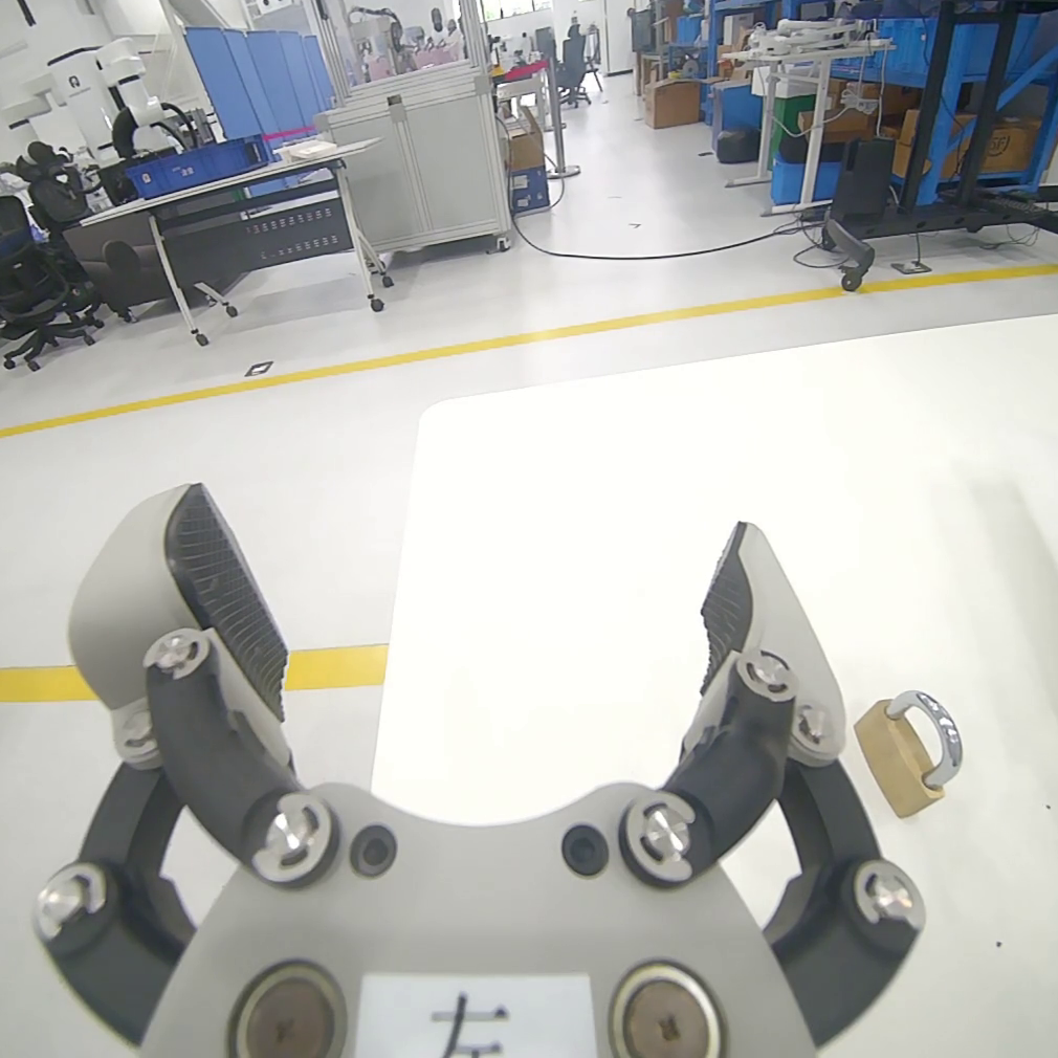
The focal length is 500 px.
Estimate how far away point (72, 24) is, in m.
4.18
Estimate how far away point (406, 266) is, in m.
2.96
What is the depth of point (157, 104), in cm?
274.0
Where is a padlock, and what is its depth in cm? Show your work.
Location: (904, 771)
Edges: (890, 701), (939, 800)
Span in the image = sqrt((939 - 890)^2 + (800 - 701)^2) = 110 px
True span ≈ 4.4 cm
Distance from the camera = focal length * true span / span in the image = 500 * 4.4 / 110 = 20.0 cm
